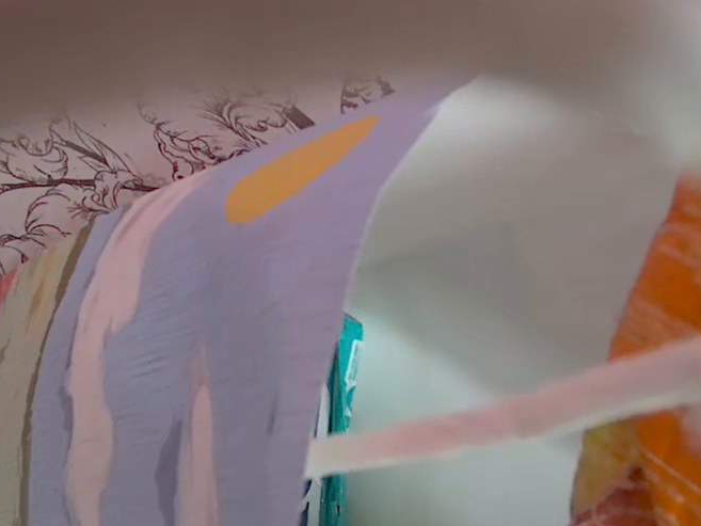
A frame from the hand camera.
Input: I need to know which is nearer the camera, the point at column 293, row 2 or the point at column 239, row 202.
Output: The point at column 239, row 202.
Input: I need to know which is nearer the camera, the point at column 190, row 348 or the point at column 63, row 409.
Output: The point at column 190, row 348.
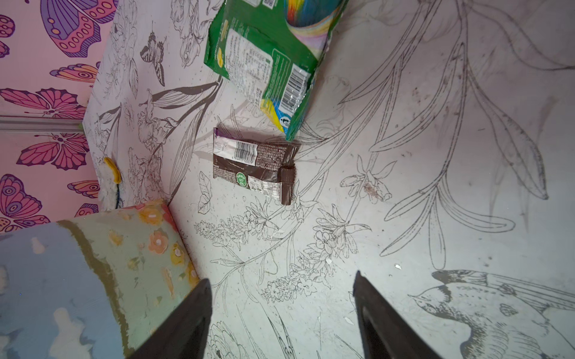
Input: I need to know which is nearer the camera, the point at column 118, row 177 or the point at column 450, row 123.
Output: The point at column 450, row 123.
Input: I need to know which is nearer the camera, the point at column 388, row 56 or the point at column 113, row 122.
Output: The point at column 388, row 56.
